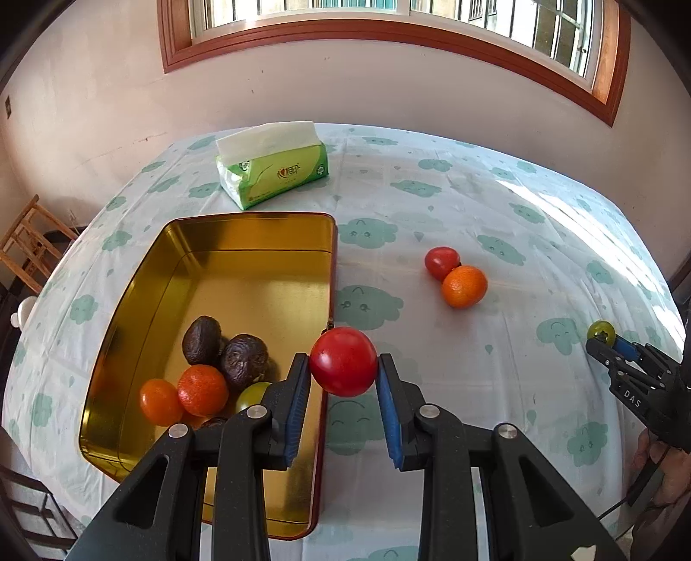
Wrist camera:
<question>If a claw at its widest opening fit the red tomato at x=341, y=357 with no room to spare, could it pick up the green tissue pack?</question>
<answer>no</answer>
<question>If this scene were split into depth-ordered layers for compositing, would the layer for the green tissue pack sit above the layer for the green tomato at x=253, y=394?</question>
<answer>no</answer>
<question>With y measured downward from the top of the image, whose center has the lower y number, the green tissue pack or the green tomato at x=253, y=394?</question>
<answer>the green tissue pack</answer>
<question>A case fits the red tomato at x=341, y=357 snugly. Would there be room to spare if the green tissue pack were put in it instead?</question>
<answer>no</answer>
